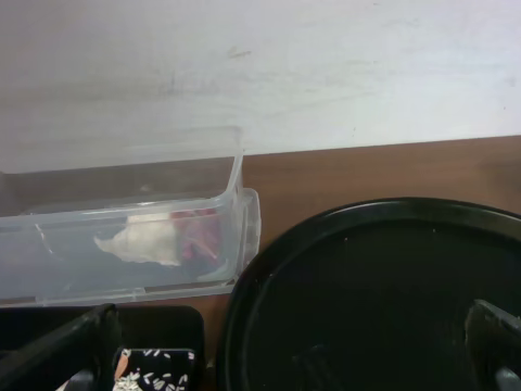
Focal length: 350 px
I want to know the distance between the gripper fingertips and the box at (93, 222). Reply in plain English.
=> Distance is 0.254 m.
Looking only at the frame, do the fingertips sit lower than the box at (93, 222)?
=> Yes.
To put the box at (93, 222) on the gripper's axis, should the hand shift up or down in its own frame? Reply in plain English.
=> The gripper should go down.
